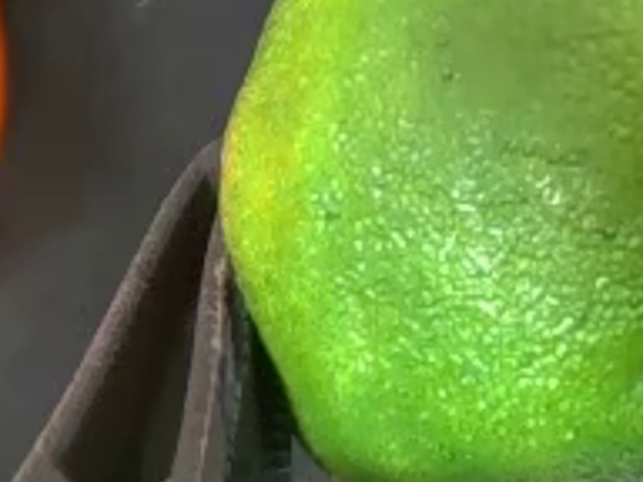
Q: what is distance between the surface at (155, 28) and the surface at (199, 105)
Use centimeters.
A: approximately 1.5 centimeters
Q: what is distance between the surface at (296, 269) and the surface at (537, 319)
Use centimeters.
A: approximately 1.6 centimeters
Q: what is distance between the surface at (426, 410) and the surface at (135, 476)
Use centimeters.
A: approximately 2.3 centimeters
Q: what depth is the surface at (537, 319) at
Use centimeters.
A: approximately 6.4 centimeters
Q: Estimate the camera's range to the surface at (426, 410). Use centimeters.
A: approximately 6.8 centimeters
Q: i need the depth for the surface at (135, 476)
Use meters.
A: approximately 0.079 meters
